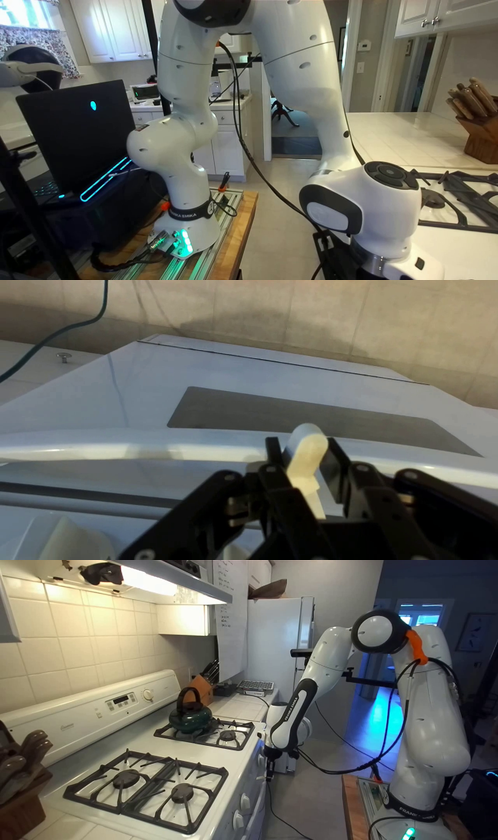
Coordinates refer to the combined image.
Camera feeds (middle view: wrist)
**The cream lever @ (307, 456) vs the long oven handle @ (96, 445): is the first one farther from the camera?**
no

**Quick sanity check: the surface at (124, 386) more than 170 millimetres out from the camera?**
yes

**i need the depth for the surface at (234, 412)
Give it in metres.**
0.370 metres

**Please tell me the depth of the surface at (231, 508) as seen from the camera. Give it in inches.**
4.6 inches

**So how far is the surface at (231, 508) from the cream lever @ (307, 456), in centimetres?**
5.3 centimetres

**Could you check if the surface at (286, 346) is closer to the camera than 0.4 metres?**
no

